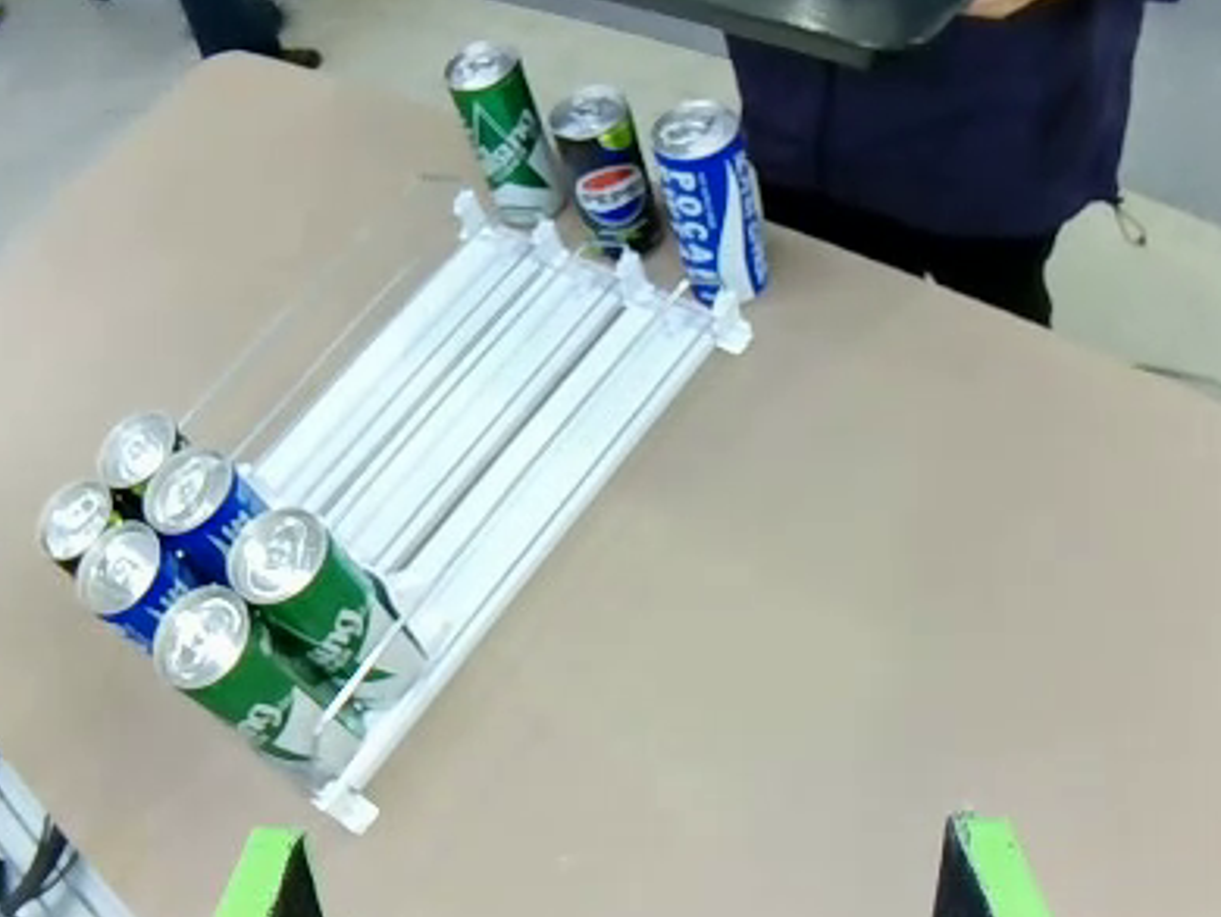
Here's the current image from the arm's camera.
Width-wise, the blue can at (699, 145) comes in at 0.054 m.
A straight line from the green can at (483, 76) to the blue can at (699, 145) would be 0.177 m long.
